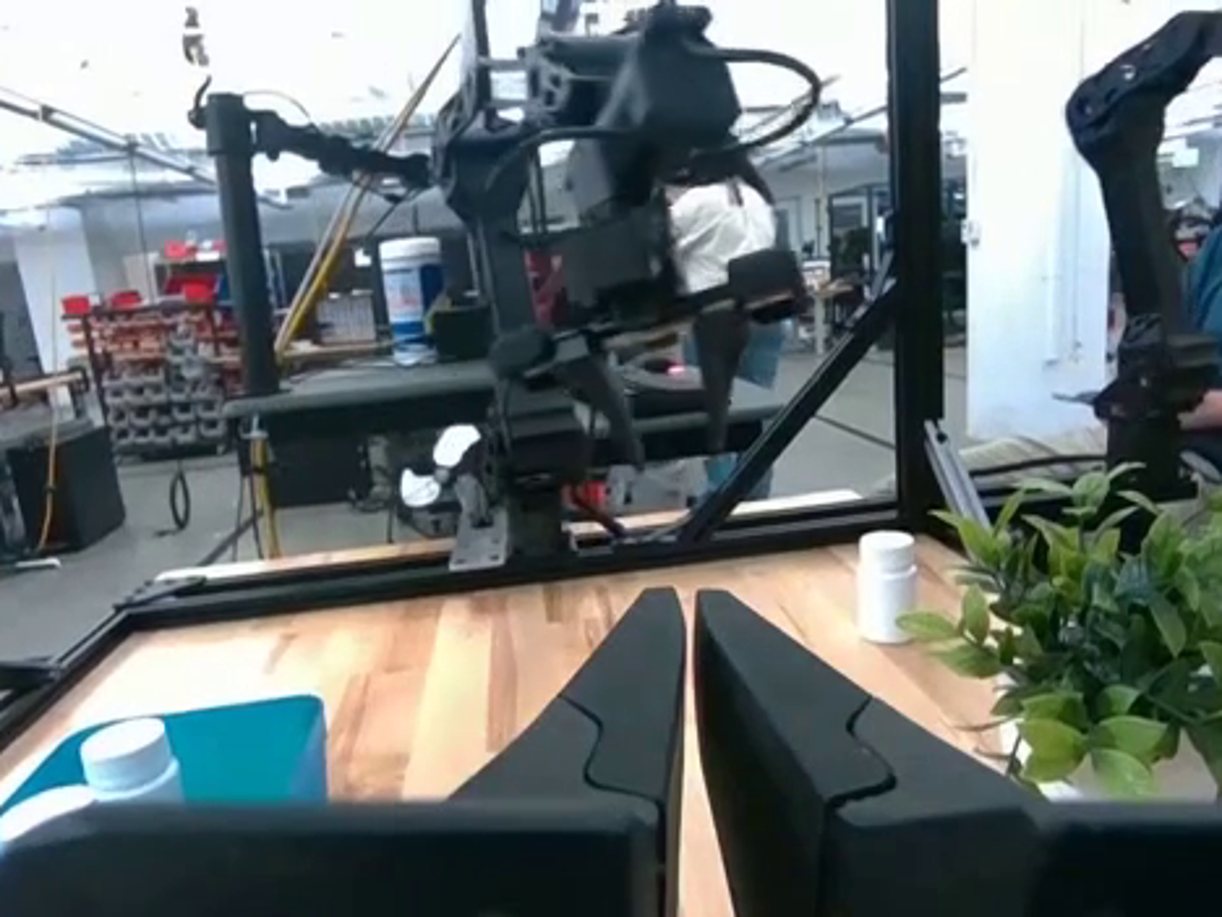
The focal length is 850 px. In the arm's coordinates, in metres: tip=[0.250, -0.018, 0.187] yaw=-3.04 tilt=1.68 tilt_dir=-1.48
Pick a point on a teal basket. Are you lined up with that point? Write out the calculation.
Teal basket: pixel (246, 745)
Where the gripper would land if lowered vertically: below the picture
Offset right in the picture ≈ -0.209 m
Offset up in the picture ≈ 0.280 m
Picture right, in the arm's axes = (cos(yaw), sin(yaw)) = (cos(-3.04), sin(-3.04)) = (-0.995, -0.101)
Picture up, in the arm's axes = (-sin(yaw), cos(yaw)) = (0.101, -0.995)
Move = offset right * picture right + offset up * picture up = -0.209 * (-0.995, -0.101) + 0.280 * (0.101, -0.995) = (0.236, -0.257) m
Goal = tip + move = (0.250, -0.018) + (0.236, -0.257) = (0.486, -0.275) m
Distance to move = sqrt(0.236^2 + (-0.257)^2) = 0.349 m
Lined up (within 0.02 m)? 0.349 >= 0.02, so no
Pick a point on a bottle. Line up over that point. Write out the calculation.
Bottle: pixel (129, 766)
Where the gripper would land if lowered vertically: below the picture
Offset right in the picture ≈ -0.244 m
Offset up in the picture ≈ 0.239 m
Picture right, in the arm's axes = (cos(yaw), sin(yaw)) = (cos(-3.04), sin(-3.04)) = (-0.995, -0.101)
Picture up, in the arm's axes = (-sin(yaw), cos(yaw)) = (0.101, -0.995)
Move = offset right * picture right + offset up * picture up = -0.244 * (-0.995, -0.101) + 0.239 * (0.101, -0.995) = (0.267, -0.213) m
Goal = tip + move = (0.250, -0.018) + (0.267, -0.213) = (0.517, -0.231) m
Distance to move = sqrt(0.267^2 + (-0.213)^2) = 0.342 m
Lined up before moving (within 0.02 m)? 0.342 >= 0.02, so no
